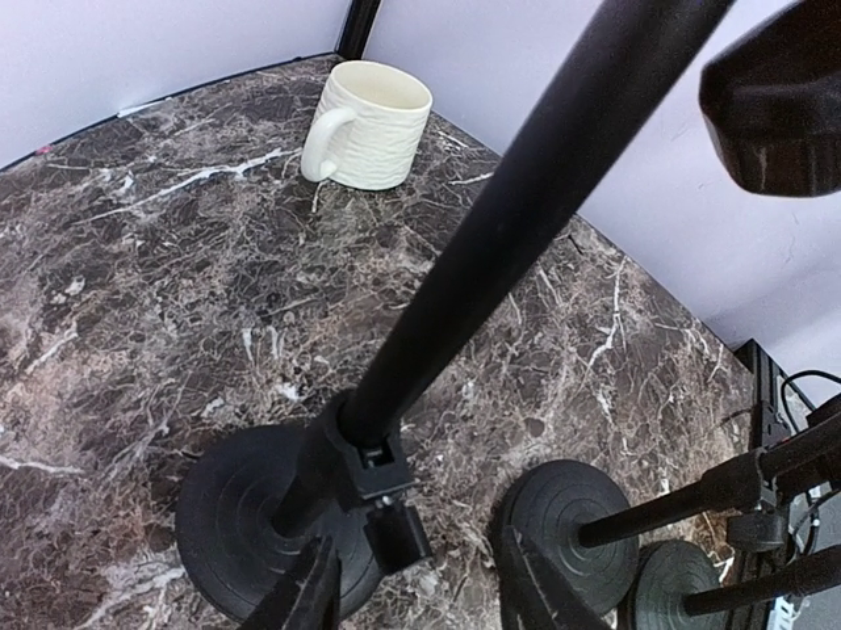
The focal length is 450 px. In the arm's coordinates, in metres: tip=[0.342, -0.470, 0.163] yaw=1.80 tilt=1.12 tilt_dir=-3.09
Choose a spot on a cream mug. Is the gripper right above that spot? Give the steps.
Cream mug: at (372, 112)
Where the gripper would land: (420, 555)
Error right in the picture ≈ -0.011 m
Error up in the picture ≈ 0.312 m
Picture right, in the arm's axes = (cos(yaw), sin(yaw)) = (cos(1.80), sin(1.80)) = (-0.227, 0.974)
Picture up, in the arm's axes = (-sin(yaw), cos(yaw)) = (-0.974, -0.227)
Move = error right · picture right + error up · picture up = -0.011 · (-0.227, 0.974) + 0.312 · (-0.974, -0.227) = (-0.301, -0.082) m
Target = tip + move = (0.342, -0.470) + (-0.301, -0.082) = (0.041, -0.552) m
Length of the move = √((-0.301)² + (-0.082)²) = 0.312 m
Lined up (within 0.02 m)? 0.312 ≥ 0.02, so no
